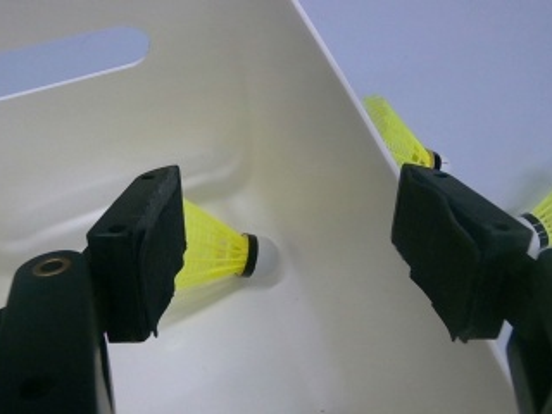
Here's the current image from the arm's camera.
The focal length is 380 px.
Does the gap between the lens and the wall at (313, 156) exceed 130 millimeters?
yep
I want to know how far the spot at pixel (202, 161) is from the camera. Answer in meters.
about 0.258 meters
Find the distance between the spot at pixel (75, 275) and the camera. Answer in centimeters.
about 6.9 centimeters
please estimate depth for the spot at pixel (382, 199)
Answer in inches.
about 5.1 inches
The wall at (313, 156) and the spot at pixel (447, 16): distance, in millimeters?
about 276 millimeters
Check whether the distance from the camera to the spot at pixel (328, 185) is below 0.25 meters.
yep
